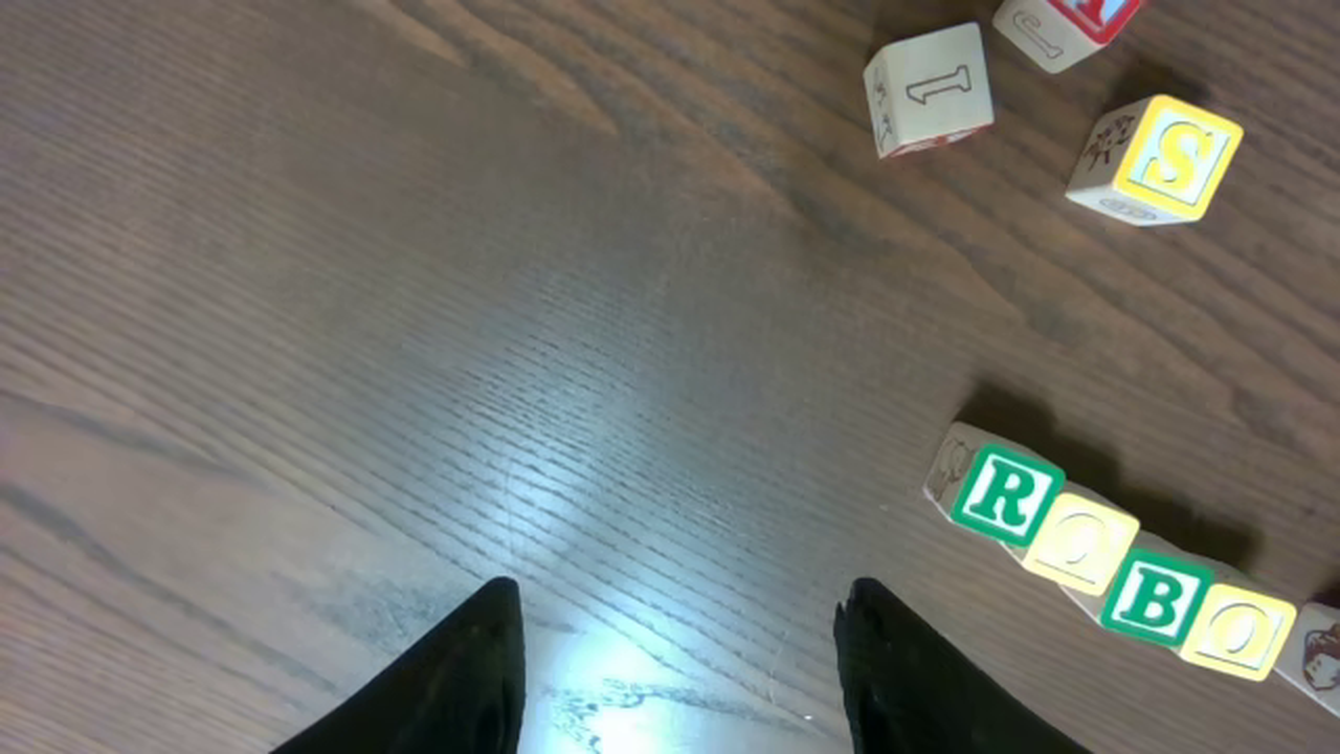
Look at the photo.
If the picture loses rows of pixels from its top, does the cube at (1160, 149) outlast the yellow block at (1085, 535)? Format: JSON
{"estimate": "no"}
If y counts upward from the bottom of the image, does max(y of the yellow block at (1085, 535), y of the cube at (1160, 149)) equal the y of the yellow block at (1085, 535)? Format: JSON
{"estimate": "no"}
